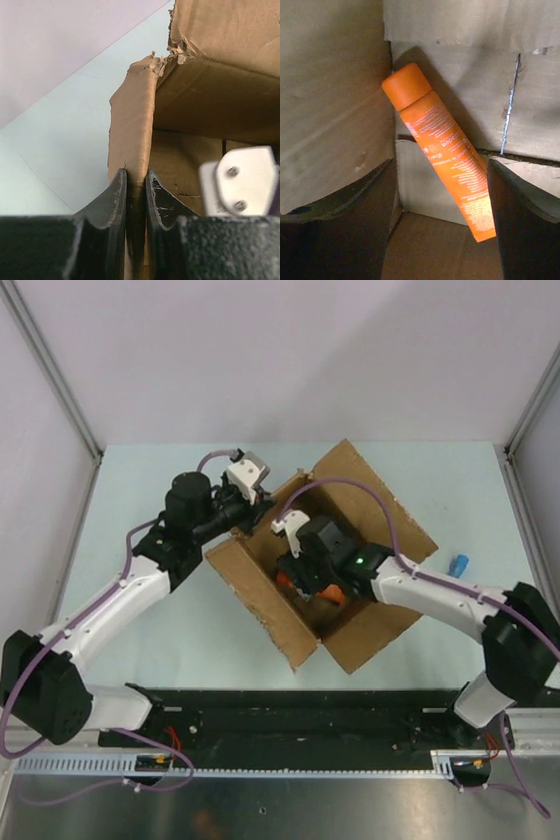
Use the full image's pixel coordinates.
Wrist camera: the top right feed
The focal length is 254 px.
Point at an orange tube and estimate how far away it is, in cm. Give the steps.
Position in the image: (438, 141)
Edges: (430, 163), (468, 140)
Apparent size = √((468 − 430)² + (163 − 140)²) = 44 px
Physical size ≈ 3.7 cm
Distance from the camera = focal length × physical size / apparent size = 254 × 3.7 / 44 = 21.4 cm
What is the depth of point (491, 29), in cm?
18.2
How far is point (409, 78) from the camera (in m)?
0.191
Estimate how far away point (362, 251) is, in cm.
9.0
